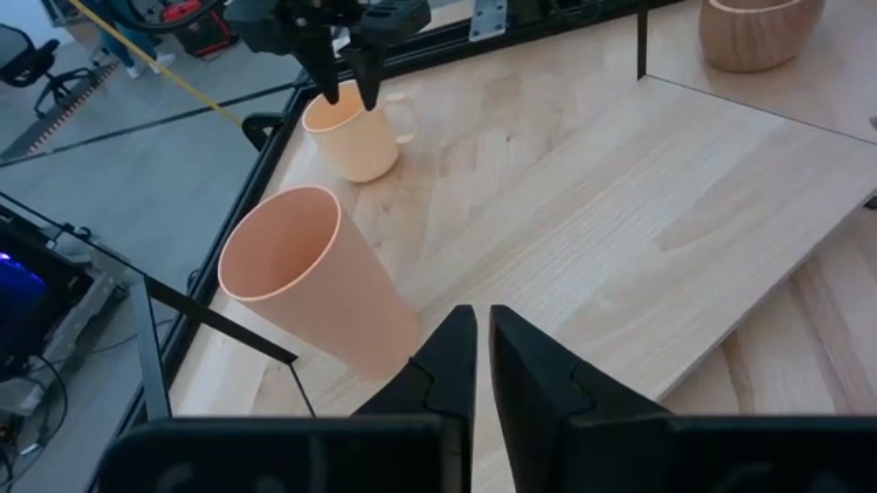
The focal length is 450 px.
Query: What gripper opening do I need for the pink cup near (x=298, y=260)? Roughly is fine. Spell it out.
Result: Sixty-seven millimetres
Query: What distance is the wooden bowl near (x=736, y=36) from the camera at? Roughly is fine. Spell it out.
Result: Three hundred ninety-five millimetres
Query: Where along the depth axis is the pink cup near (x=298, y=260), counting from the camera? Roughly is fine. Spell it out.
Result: Two hundred eighty-one millimetres
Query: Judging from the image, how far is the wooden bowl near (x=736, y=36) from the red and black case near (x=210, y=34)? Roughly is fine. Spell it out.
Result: Four thousand two hundred eighty-six millimetres
